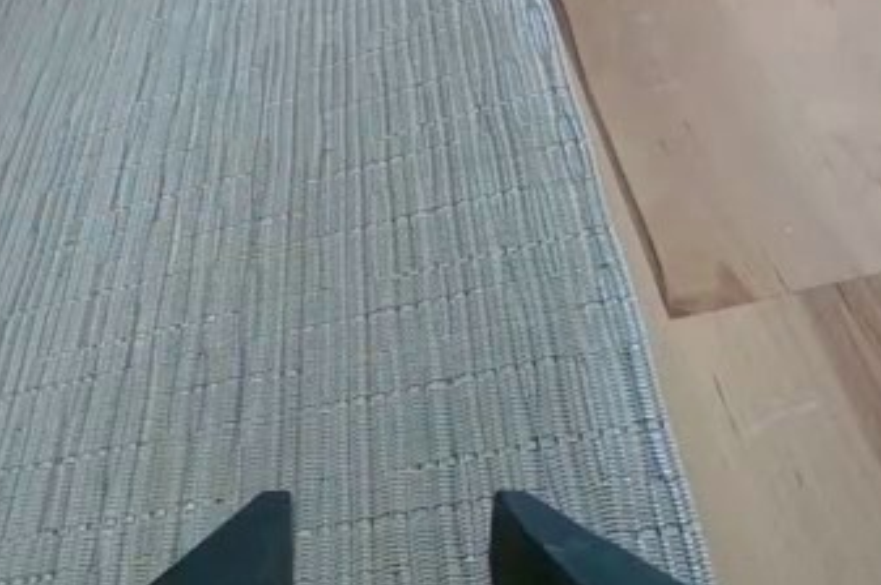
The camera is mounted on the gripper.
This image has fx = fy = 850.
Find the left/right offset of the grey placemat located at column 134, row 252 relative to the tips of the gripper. 6.8 centimeters left
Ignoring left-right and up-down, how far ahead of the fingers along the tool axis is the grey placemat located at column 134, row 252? 15.1 centimeters
